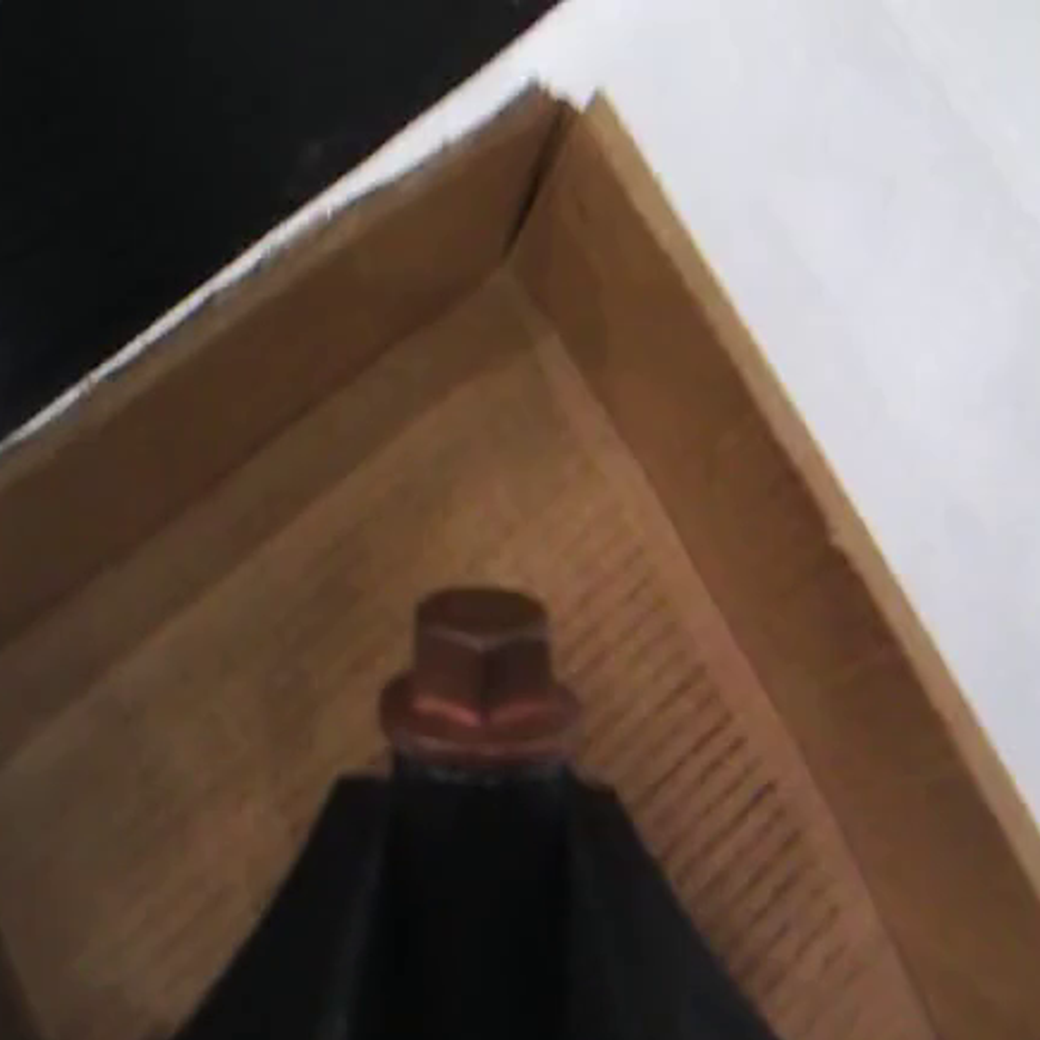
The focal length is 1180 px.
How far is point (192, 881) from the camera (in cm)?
19.4
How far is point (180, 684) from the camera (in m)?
0.200
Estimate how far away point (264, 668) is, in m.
0.203
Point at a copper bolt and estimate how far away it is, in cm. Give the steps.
Location: (479, 694)
Opposite edges: (479, 589), (479, 761)
Size in the image = 761 - 589 = 172 px
Real size ≈ 1.5 cm
Depth = focal length × real size / size in the image = 1180 × 1.5 / 172 = 10.3 cm
